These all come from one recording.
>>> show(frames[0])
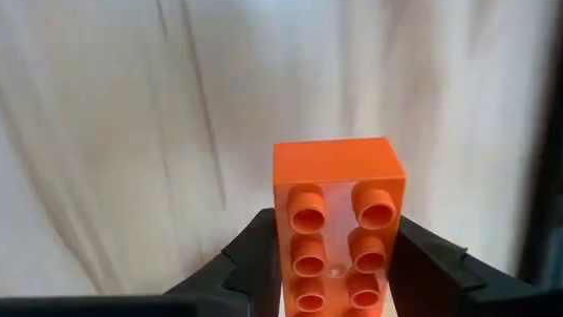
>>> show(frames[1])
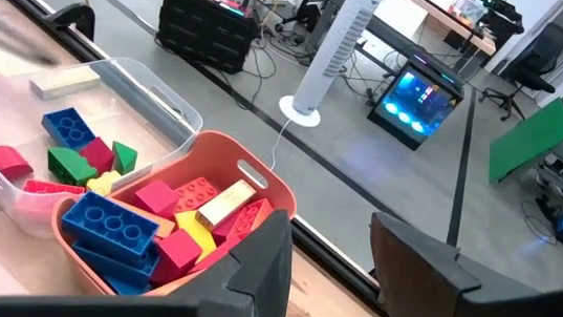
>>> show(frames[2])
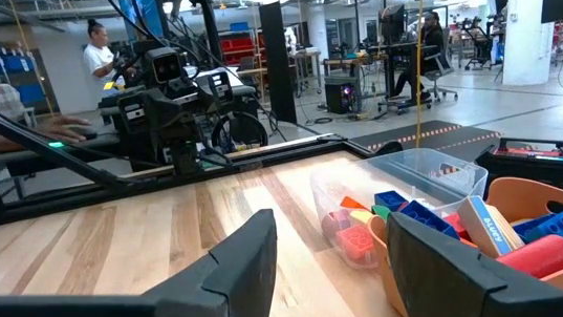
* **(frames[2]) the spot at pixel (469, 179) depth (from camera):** 43.9 cm
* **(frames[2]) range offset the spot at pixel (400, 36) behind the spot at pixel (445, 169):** 413.3 cm
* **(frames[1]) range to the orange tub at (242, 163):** 41.3 cm
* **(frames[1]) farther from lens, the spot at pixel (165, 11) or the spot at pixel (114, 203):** The spot at pixel (165, 11)
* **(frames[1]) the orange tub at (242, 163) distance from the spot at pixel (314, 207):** 150.5 cm
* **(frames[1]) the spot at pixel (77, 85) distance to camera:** 47.1 cm
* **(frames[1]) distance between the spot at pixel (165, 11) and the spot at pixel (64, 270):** 211.2 cm
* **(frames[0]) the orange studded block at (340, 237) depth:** 8.6 cm
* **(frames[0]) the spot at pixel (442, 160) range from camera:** 17.1 cm
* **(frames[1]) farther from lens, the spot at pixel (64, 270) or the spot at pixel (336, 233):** The spot at pixel (336, 233)
